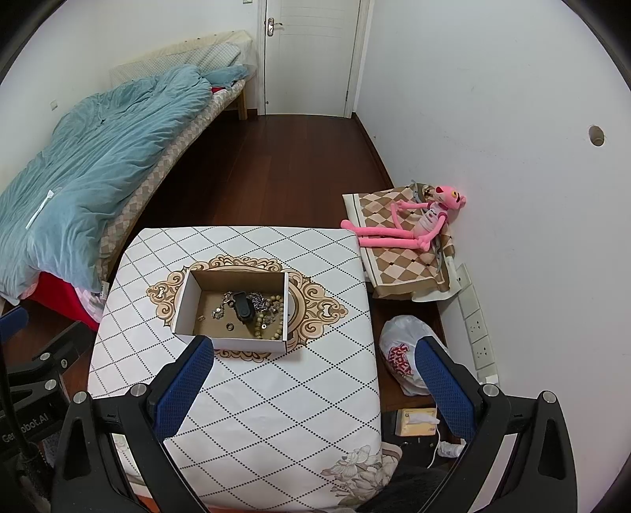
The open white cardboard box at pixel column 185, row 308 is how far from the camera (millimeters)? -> 368
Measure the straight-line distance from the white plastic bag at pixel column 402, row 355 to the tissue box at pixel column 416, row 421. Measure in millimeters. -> 238
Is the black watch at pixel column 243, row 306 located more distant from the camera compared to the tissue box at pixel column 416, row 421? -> nope
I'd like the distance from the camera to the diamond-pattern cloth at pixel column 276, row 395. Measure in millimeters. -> 347
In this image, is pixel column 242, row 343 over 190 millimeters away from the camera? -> yep
